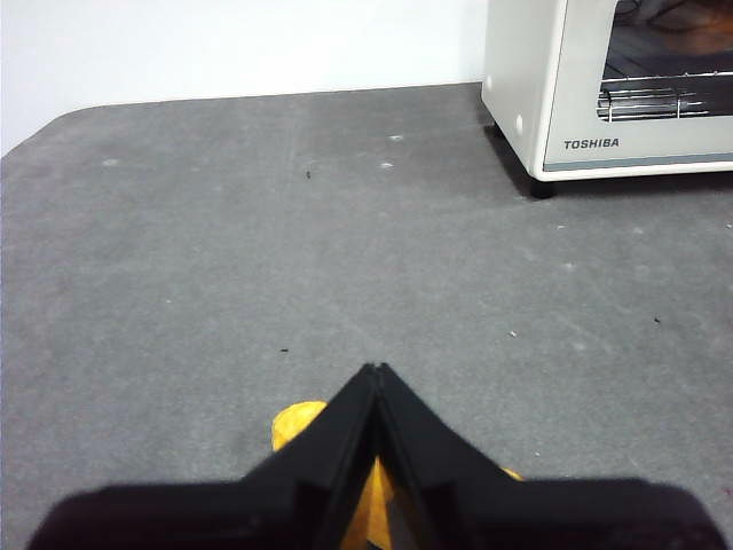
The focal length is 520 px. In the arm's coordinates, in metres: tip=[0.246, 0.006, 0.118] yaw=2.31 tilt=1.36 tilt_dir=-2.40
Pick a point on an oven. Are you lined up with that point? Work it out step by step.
Oven: pixel (607, 86)
Where the gripper would land if lowered vertically: below the picture
Error right in the picture ≈ 0.163 m
Error up in the picture ≈ 0.289 m
Picture right, in the arm's axes = (cos(yaw), sin(yaw)) = (cos(2.31), sin(2.31)) = (-0.674, 0.739)
Picture up, in the arm's axes = (-sin(yaw), cos(yaw)) = (-0.739, -0.674)
Move = error right * picture right + error up * picture up = 0.163 * (-0.674, 0.739) + 0.289 * (-0.739, -0.674) = (-0.323, -0.074) m
Goal = tip + move = (0.246, 0.006) + (-0.323, -0.074) = (-0.077, -0.068) m
Length of the move = sqrt((-0.323)^2 + (-0.074)^2) = 0.331 m
Lined up (within 0.02 m)? 0.331 >= 0.02, so no
